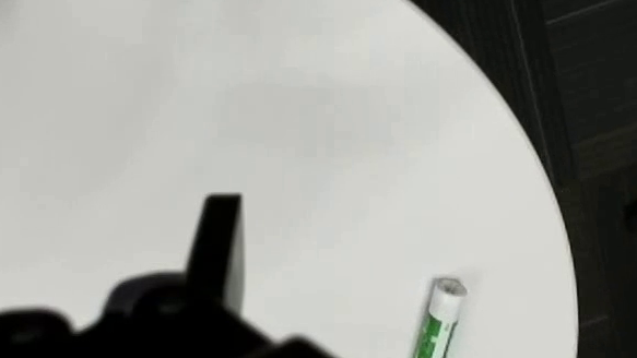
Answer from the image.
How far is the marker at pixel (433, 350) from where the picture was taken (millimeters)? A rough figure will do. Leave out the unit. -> 456
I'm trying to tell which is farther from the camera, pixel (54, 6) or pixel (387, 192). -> pixel (387, 192)
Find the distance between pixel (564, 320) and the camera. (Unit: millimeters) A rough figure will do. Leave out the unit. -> 490
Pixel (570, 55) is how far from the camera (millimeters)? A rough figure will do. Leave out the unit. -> 1259
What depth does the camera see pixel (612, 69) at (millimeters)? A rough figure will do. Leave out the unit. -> 1279
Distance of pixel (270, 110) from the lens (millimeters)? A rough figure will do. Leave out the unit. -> 406
